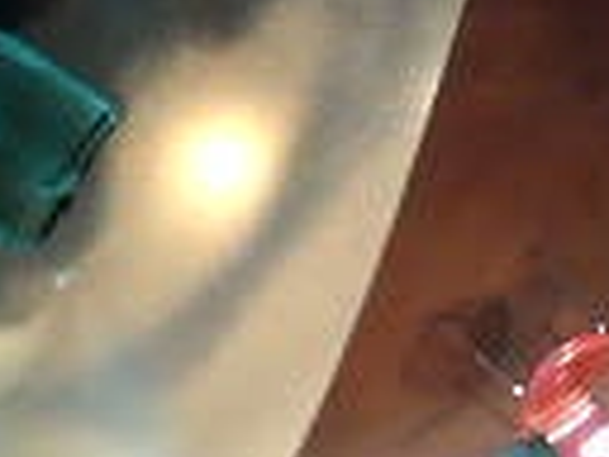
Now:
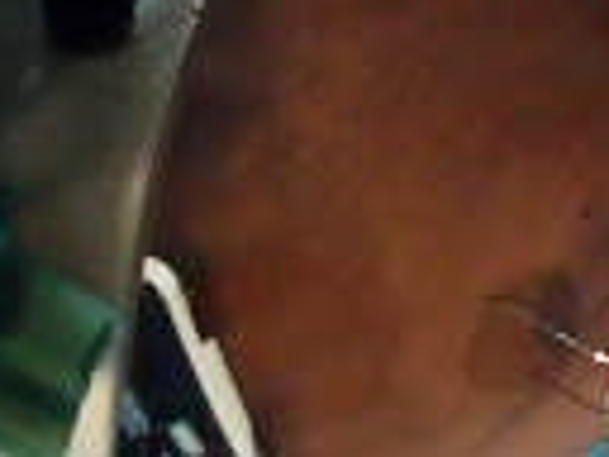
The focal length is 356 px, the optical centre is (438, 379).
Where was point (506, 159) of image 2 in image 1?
[470, 197]
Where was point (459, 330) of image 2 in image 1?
[400, 340]
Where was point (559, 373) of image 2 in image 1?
[481, 387]
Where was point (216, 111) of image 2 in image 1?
hidden
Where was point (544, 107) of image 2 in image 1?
[515, 153]
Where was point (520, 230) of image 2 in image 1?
[470, 260]
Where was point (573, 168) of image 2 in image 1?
[529, 211]
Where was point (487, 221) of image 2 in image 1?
[442, 249]
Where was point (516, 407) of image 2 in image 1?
[442, 409]
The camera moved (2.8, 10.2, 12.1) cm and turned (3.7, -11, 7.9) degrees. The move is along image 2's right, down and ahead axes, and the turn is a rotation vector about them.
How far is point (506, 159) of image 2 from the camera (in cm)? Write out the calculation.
Match in image 1: (470, 197)
Lens distortion: too large to triangulate
Estimated depth ≈ 87.3 cm
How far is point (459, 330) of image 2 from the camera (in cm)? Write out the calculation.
Match in image 1: (400, 340)
Lens distortion: small
Without the rotation = (400, 340) rotated by (-3.7, 11, -7.9) degrees = (465, 364)
Parallax in y = 364 - 330 = 34 px
Pixels from centre = 364 - 379 = -15 px
Depth = (focal length × move down - pixels from centre × move ahead) / parallax = (356 × 10.2 - (-15) × 12.1) / 34 = (3631.2 - (-181.5)) / 34 = 3812.7 / 34 = 112.1 cm
